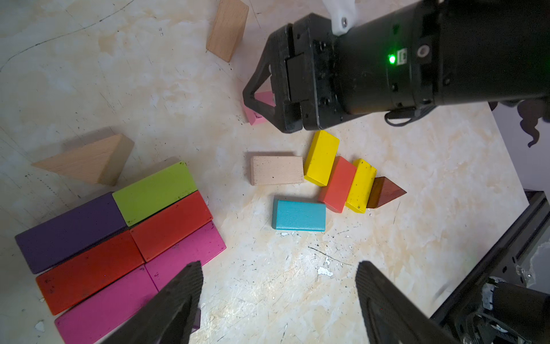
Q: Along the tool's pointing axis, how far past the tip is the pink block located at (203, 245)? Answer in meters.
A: Around 0.063 m to go.
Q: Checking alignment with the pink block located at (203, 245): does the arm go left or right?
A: Confirmed: left.
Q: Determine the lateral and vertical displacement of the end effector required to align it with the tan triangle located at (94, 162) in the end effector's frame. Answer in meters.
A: It's 0.138 m to the left and 0.024 m up in the gripper's frame.
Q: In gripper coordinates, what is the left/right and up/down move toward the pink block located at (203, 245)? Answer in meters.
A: The in-plane displacement from the gripper axis to the pink block located at (203, 245) amounts to 0.067 m to the left and 0.052 m down.
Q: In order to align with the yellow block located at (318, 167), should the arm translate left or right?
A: The yellow block located at (318, 167)? right.
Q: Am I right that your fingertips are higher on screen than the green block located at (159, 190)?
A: No.
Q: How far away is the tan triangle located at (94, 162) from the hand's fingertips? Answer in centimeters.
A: My estimate: 15.5 cm.
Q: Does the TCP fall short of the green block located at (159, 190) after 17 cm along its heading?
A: No
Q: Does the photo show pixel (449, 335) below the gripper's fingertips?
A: Yes.
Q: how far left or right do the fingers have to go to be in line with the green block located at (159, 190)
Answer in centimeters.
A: My estimate is 10.4 cm to the left.
